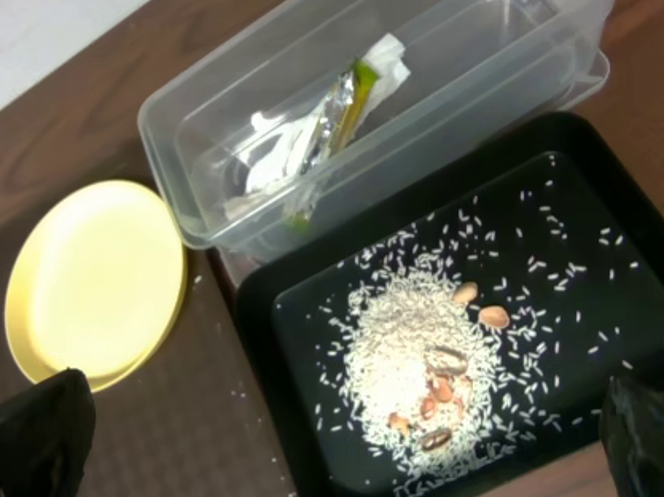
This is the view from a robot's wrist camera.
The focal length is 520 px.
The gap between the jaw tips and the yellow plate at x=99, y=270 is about 42.2 cm.
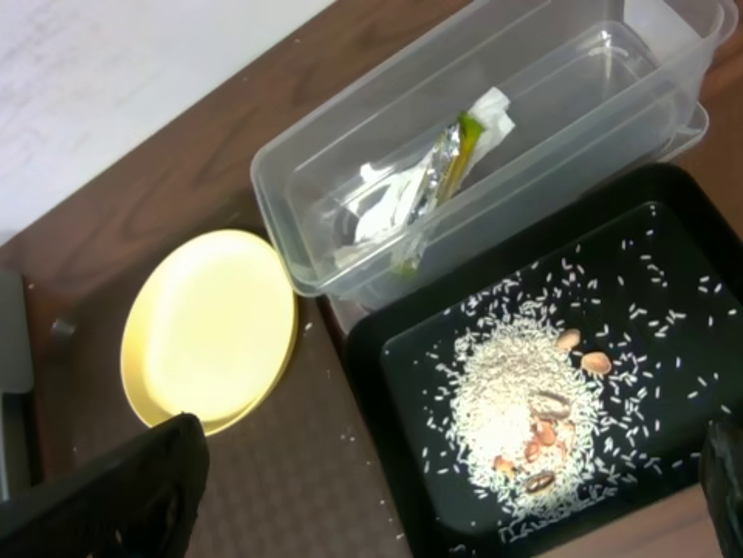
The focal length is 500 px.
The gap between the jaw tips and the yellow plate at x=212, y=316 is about 42.2 cm.
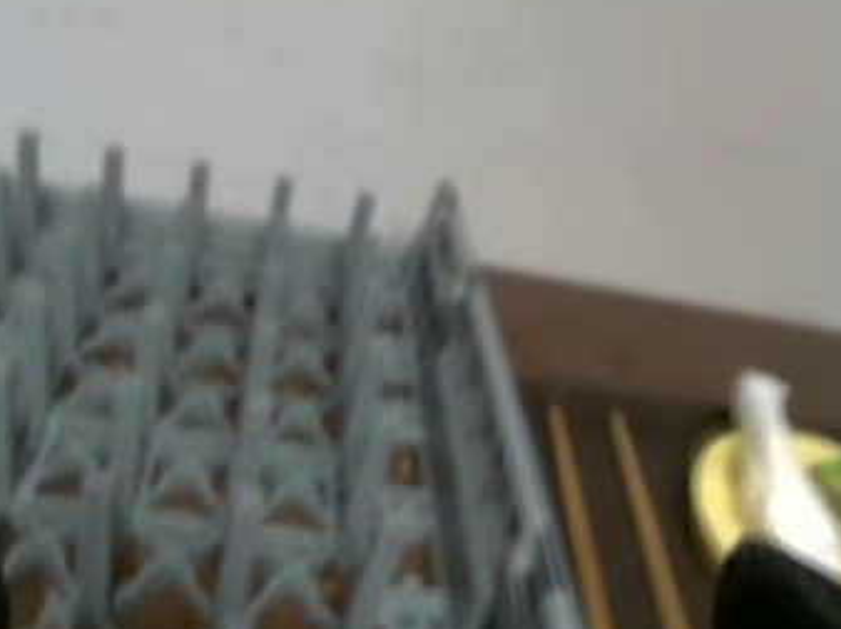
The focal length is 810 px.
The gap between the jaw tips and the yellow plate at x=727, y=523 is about 42.3 cm.
